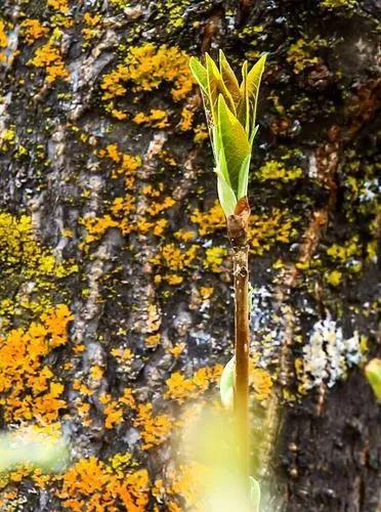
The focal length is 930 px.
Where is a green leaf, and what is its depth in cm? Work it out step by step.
Location: (231, 142)
Endpoints: (221, 94), (237, 193)
Span in pixels = √((237 − 221)² + (193 − 94)²) = 100 px
Actual span ≈ 2.8 cm
Distance from the camera = focal length × actual span / span in pixels = 930 × 2.8 / 100 = 26.0 cm
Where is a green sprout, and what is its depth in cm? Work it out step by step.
Location: (236, 207)
Endpoints: (220, 50), (251, 508)
Span in pixels = √((251 − 220)² + (508 − 50)²) = 459 px
Actual span ≈ 13.4 cm
Distance from the camera = focal length × actual span / span in pixels = 930 × 13.4 / 459 = 27.2 cm
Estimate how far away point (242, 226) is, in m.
0.270
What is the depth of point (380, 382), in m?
0.267
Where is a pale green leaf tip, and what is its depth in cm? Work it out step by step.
Location: (227, 384)
Endpoints: (225, 408), (231, 357)
Span in pixels = √((231 − 225)² + (408 − 357)²) = 51 px
Actual span ≈ 1.7 cm
Distance from the camera = focal length × actual span / span in pixels = 930 × 1.7 / 51 = 31.0 cm
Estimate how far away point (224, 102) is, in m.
0.263
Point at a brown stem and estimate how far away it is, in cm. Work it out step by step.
Location: (242, 329)
Endpoints: (240, 200), (248, 488)
Span in pixels = √((248 − 240)² + (488 − 200)²) = 288 px
Actual span ≈ 8.5 cm
Distance from the camera = focal length × actual span / span in pixels = 930 × 8.5 / 288 = 27.4 cm
